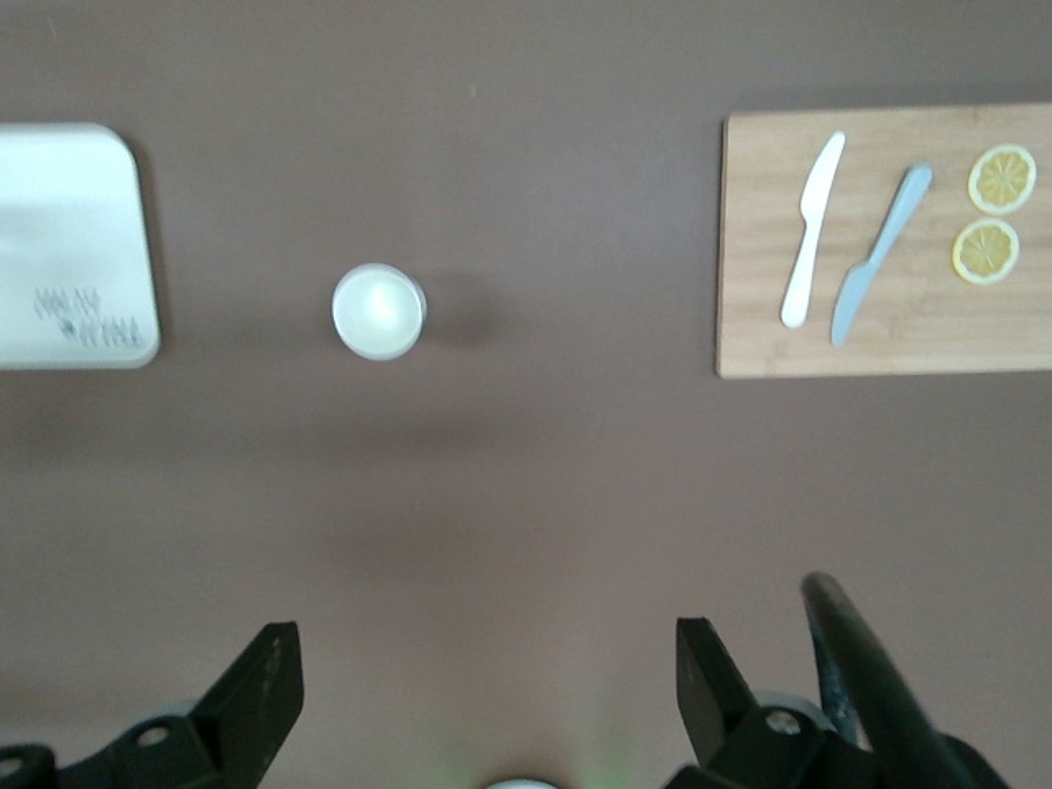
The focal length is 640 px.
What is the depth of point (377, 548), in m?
0.68
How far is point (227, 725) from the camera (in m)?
0.11
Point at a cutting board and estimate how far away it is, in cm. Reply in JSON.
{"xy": [926, 321], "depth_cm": 60.2}
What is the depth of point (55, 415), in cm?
65.6
